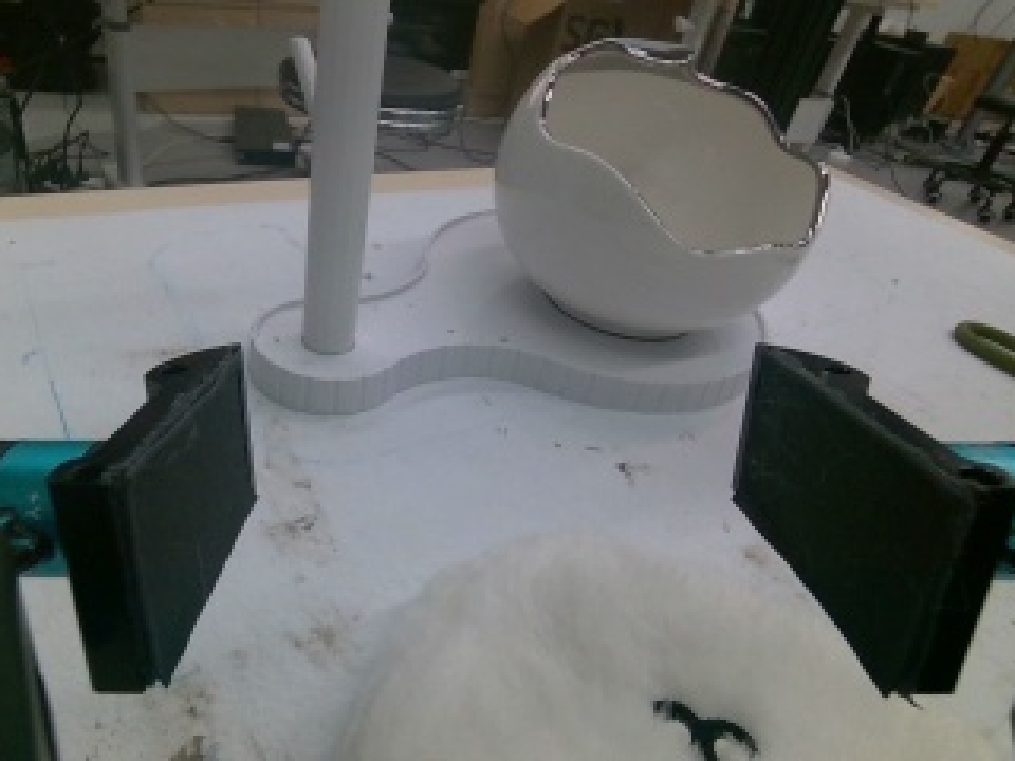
Is the white egg-shaped bowl at column 693, row 198 too wide for the jaws at an opening of 30 cm? Reply YES or NO. NO
Would carrying the fluffy white plush toy to the white egg-shaped bowl at column 693, row 198 move it farther from the camera or closer to the camera? Farther
On screen, relative to the fluffy white plush toy, is the white egg-shaped bowl at column 693, row 198 up or down? Up
Which way must the white egg-shaped bowl at column 693, row 198 move to be centred horizontally in the photo, right or left? Left
